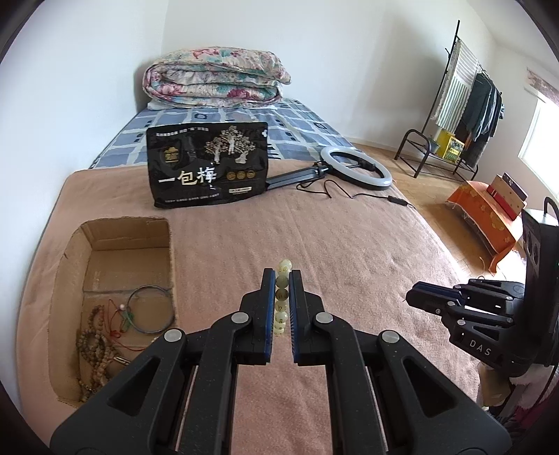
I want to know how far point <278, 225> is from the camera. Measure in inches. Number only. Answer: 15.8
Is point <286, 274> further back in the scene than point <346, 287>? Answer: No
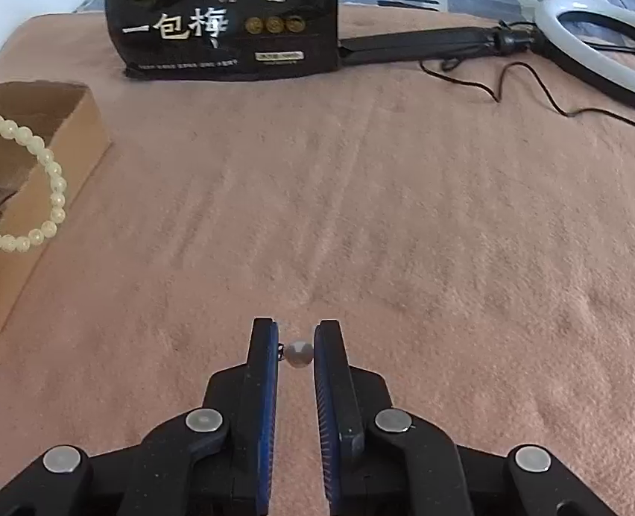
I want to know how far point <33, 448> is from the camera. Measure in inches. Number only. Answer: 8.9
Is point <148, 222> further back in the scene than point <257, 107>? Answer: No
